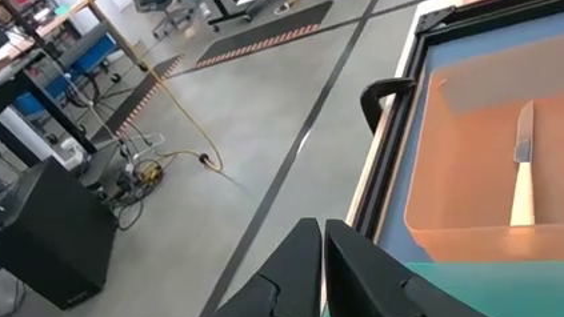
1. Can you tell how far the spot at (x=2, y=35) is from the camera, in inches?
around 110.8 inches
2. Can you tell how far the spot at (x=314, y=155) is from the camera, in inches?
around 86.4 inches
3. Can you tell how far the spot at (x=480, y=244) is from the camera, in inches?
around 13.2 inches
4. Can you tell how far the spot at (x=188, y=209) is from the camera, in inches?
around 93.7 inches
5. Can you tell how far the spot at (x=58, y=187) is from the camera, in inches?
around 90.2 inches
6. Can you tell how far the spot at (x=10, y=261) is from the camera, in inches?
around 78.8 inches
